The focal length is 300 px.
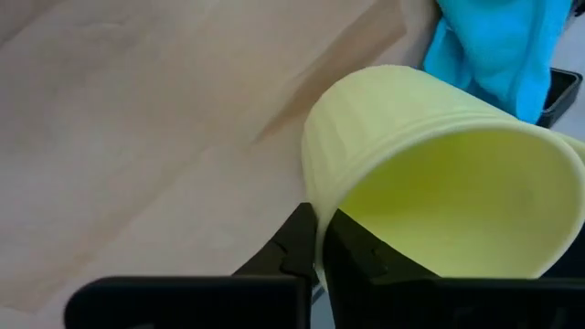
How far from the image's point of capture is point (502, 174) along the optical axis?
0.120 metres

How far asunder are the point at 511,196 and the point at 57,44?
0.595 feet

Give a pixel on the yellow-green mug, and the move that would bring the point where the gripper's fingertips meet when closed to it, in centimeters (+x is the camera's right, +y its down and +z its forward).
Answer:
(439, 164), offset (6.0, -2.0, 3.4)

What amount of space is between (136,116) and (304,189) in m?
0.109

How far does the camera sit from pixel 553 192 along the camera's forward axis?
4.13 inches

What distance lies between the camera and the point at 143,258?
6.13 inches

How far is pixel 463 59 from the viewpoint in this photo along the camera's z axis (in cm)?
19.5

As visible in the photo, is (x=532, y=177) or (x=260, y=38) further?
(x=260, y=38)

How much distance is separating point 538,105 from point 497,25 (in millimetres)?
70

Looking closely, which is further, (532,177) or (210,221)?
(210,221)

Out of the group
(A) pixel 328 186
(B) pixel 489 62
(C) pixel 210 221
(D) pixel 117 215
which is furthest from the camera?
(B) pixel 489 62

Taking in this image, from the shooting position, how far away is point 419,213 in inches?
5.73

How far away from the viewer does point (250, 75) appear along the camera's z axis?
144mm

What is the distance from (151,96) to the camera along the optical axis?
125 mm

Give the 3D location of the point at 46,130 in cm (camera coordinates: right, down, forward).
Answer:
(-9.4, -1.4, 11.1)

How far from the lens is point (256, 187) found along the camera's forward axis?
0.175 metres

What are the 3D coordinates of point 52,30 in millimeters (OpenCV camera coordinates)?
(-83, -47, 101)
